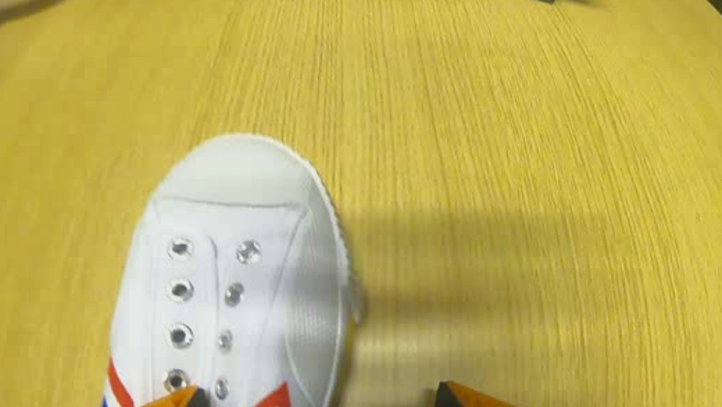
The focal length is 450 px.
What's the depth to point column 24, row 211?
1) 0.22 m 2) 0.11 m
1
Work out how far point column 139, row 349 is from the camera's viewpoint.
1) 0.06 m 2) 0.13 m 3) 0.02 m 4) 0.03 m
2
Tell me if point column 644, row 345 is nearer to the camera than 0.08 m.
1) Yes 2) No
2
